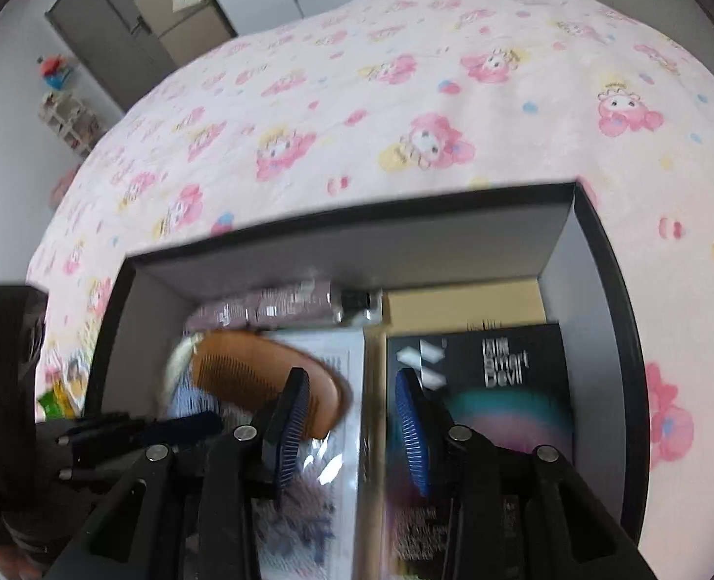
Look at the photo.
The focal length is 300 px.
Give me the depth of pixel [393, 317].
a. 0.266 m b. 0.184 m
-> b
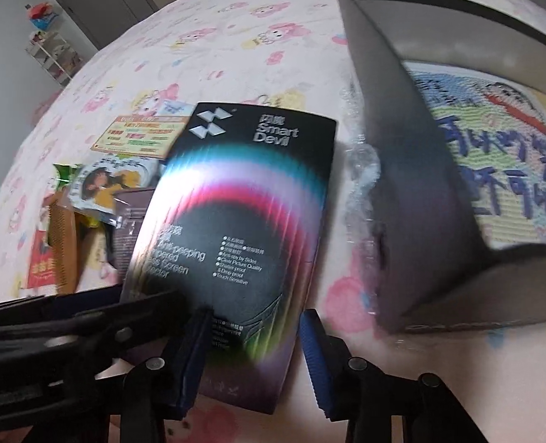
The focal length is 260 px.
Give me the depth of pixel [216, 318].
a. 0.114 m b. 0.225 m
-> a
